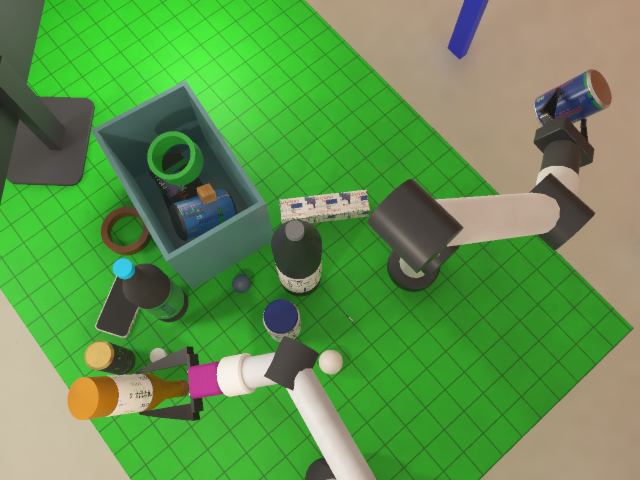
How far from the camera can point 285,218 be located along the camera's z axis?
1.182 meters

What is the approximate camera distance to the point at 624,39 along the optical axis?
2240 millimetres

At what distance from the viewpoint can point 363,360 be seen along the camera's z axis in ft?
3.721

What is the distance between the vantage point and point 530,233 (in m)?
0.818

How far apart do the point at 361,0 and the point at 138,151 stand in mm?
1478

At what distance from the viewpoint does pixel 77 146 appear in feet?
4.146

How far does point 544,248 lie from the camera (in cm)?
120.7

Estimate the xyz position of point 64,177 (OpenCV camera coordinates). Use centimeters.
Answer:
(-56.5, -13.8, 124.1)

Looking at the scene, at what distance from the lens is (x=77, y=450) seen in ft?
5.799

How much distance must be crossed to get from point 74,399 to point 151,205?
1.691 feet

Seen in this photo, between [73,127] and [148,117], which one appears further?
[73,127]

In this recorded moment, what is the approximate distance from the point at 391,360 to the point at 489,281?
0.269 m

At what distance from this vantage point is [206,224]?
3.457 feet

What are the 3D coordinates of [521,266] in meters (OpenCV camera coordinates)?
(0.429, 0.056, 1.195)

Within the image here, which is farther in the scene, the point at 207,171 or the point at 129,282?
the point at 207,171

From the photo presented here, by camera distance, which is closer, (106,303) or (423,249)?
(423,249)

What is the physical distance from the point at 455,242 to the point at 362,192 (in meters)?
0.488

